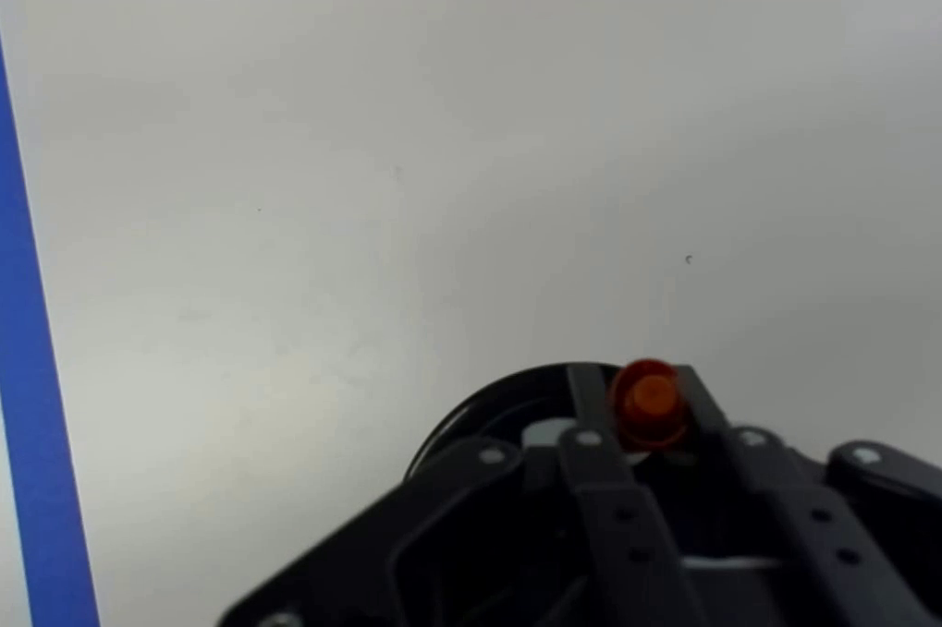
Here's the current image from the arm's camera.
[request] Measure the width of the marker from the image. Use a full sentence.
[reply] A gripper closing on the marker needs an opening of about 0.6 in.
